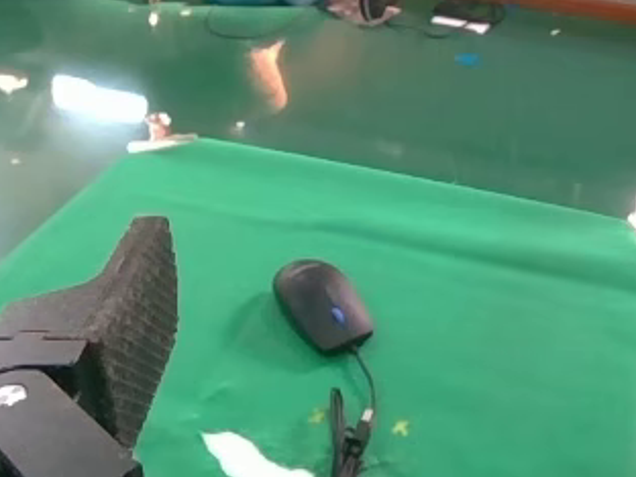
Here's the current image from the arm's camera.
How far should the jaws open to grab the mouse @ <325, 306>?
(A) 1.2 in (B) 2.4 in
B
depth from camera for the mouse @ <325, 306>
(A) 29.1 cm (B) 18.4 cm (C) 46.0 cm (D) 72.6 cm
D
